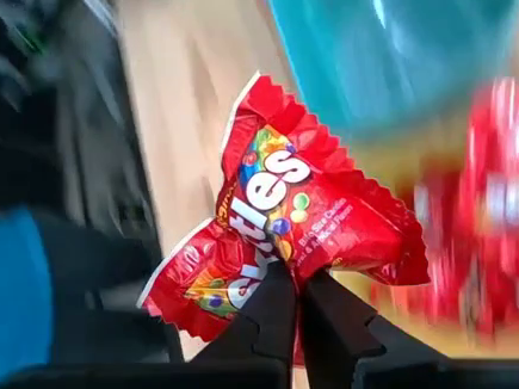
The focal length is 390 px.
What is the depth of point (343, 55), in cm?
32.9
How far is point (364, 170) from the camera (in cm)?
30.7
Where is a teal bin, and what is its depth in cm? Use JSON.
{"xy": [390, 57], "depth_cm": 30.3}
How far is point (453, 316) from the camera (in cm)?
21.4
